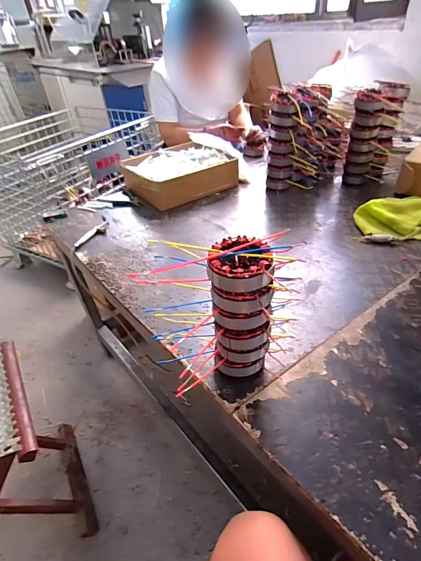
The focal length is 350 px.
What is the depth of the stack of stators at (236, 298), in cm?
52.1
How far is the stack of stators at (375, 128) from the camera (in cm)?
109.4
